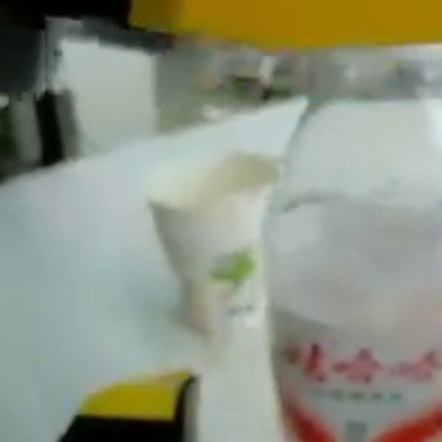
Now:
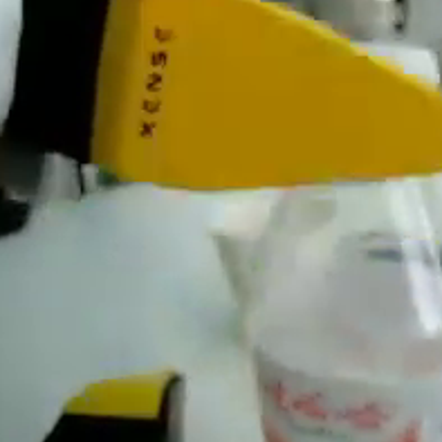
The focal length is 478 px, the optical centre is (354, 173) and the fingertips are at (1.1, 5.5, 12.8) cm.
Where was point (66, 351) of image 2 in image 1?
[0, 358]
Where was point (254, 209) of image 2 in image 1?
[184, 175]
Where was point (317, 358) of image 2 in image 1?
[358, 310]
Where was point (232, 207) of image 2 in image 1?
[163, 173]
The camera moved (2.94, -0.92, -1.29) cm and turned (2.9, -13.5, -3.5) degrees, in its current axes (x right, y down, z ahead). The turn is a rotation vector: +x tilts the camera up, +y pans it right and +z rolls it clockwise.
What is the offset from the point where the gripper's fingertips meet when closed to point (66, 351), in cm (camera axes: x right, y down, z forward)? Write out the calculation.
In image 1: (0, 358)
Lens distortion: too large to triangulate
Depth by eye ≈ 24.2 cm
Right of the camera ≈ -17.9 cm
Down from the camera ≈ 11.0 cm
From the fingertips = (right, down, depth) − fingertips = (-17.9, 11.0, 24.2) − (1.1, 5.5, 12.8) = (-19.0, 5.5, 11.4) cm
Would the fingertips close on that exact spot? no
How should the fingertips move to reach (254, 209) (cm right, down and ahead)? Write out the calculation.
In image 1: (184, 175)
Lens distortion: too large to triangulate
Depth by eye ≈ 27.4 cm
Right of the camera = (x − centre x) × depth / focal length = (254 − 354) × 27.4 / 478 = -5.7 cm
Down from the camera = (y − centre y) × depth / focal length = (209 − 173) × 27.4 / 478 = 2.1 cm
From the fingertips = (right, down, depth) − fingertips = (-5.7, 2.1, 27.4) − (1.1, 5.5, 12.8) = (-6.8, -3.4, 14.6) cm
Would the fingertips close on that exact spot? no
